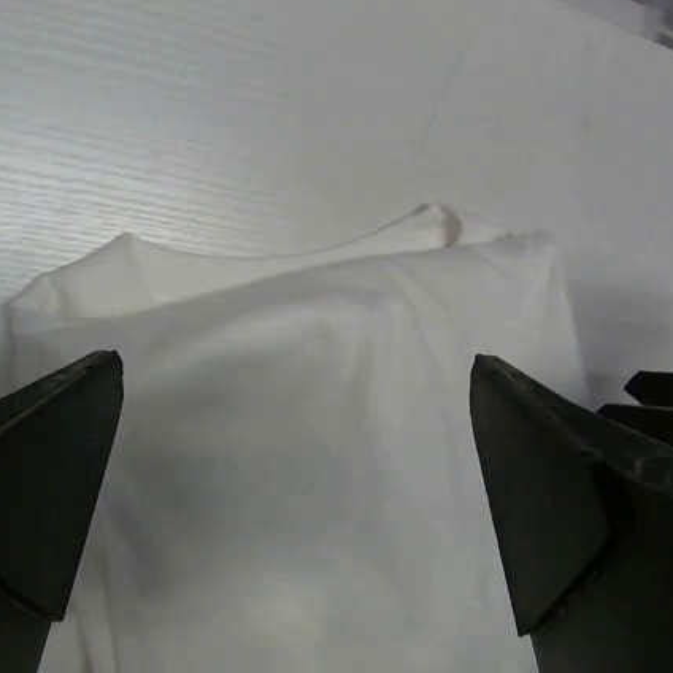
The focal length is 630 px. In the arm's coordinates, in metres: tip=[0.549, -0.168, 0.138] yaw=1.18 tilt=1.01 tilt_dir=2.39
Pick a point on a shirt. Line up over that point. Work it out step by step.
Shirt: pixel (327, 294)
Going straight down, the gripper lands at: (160, 347)
Gap right in the image ~ 0.076 m
Gap up in the image ~ 0.023 m
Image right, in the arm's axes = (cos(yaw), sin(yaw)) = (cos(1.18), sin(1.18)) = (0.381, 0.925)
Image up, in the arm's axes = (-sin(yaw), cos(yaw)) = (-0.925, 0.381)
Move = gap right * image right + gap up * image up = 0.076 * (0.381, 0.925) + 0.023 * (-0.925, 0.381) = (0.008, 0.079) m
Goal = tip + move = (0.549, -0.168) + (0.008, 0.079) = (0.557, -0.089) m
Distance to move = sqrt(0.008**2 + 0.079**2) = 0.079 m
Lined up before the move (within 0.02 m)? 0.079 >= 0.02, so no
